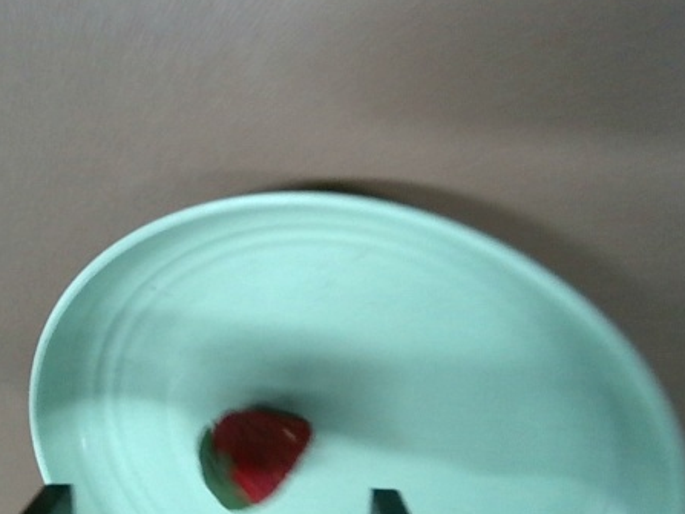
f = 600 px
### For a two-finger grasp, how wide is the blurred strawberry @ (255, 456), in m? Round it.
roughly 0.04 meters

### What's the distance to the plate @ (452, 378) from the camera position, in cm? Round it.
It's 18 centimeters away.

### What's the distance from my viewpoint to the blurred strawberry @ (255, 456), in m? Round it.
Roughly 0.19 meters from the viewpoint.

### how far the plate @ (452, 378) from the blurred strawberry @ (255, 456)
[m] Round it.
Roughly 0.07 meters.

